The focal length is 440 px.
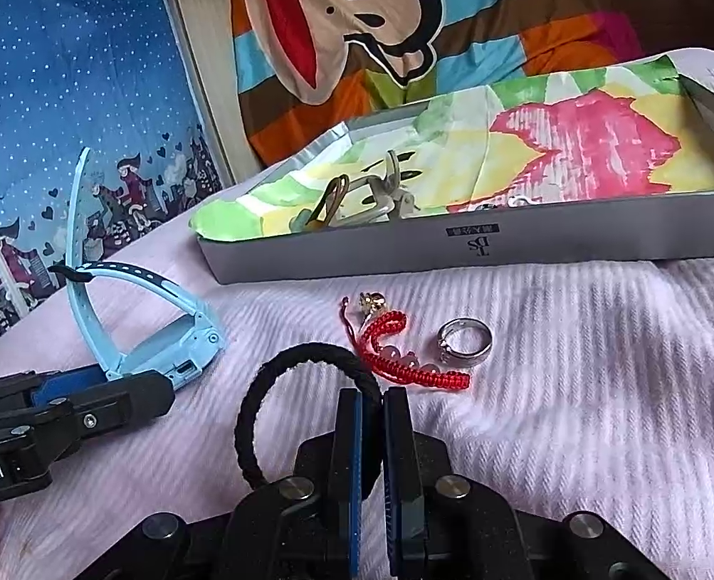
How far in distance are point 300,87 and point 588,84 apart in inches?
43.55

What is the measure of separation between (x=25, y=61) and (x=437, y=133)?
905 millimetres

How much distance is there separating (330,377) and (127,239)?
926 millimetres

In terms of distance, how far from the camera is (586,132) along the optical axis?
0.28 meters

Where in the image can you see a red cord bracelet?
[414, 372]

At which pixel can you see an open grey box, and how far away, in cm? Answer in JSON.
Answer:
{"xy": [574, 240], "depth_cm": 16.2}

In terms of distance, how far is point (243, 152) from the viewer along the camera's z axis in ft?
4.51

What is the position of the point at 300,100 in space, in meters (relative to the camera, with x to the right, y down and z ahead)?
(-0.175, -0.584, 1.256)

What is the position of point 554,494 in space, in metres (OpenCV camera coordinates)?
(0.049, 0.051, 0.092)

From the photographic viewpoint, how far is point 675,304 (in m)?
0.12

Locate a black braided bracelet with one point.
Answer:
(250, 413)

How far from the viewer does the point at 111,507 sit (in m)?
0.13

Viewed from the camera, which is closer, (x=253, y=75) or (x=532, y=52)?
(x=532, y=52)

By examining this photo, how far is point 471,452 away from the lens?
113 millimetres

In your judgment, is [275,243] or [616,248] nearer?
[616,248]

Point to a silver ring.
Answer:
(465, 341)

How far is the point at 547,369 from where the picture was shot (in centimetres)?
13.1

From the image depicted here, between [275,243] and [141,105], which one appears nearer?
[275,243]

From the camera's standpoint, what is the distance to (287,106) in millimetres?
1290

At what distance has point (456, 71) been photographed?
1.12m

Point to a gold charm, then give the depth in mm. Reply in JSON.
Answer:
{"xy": [371, 302], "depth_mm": 184}

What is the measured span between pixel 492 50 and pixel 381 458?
128.0 centimetres
